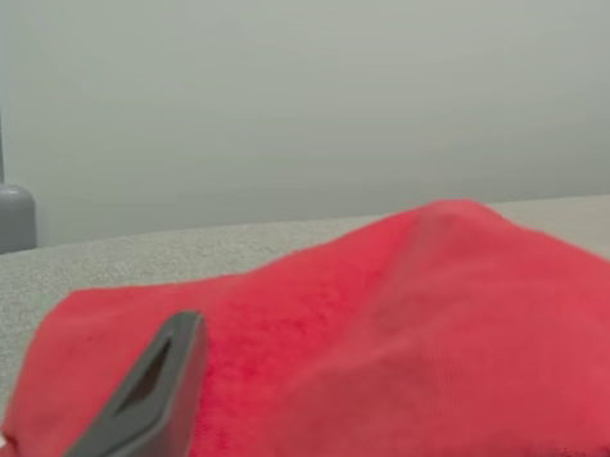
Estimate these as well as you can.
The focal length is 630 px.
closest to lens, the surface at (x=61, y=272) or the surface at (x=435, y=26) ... The surface at (x=61, y=272)
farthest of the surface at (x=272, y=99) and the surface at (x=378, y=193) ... The surface at (x=378, y=193)
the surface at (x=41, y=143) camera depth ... 55.6 centimeters
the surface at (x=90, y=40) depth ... 52.8 centimeters
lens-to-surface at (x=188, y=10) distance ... 55.0 centimeters
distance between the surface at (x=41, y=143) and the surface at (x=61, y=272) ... 28.7 centimeters
